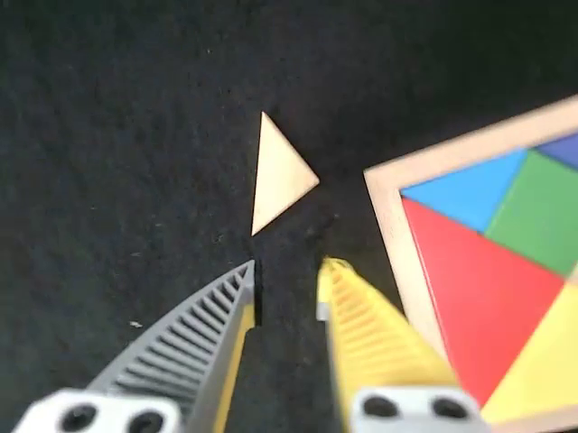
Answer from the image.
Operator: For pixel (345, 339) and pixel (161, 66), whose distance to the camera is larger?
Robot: pixel (161, 66)
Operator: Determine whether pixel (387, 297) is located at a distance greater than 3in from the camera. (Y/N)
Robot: Y
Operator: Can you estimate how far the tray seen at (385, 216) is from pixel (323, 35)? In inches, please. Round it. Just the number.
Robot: 3
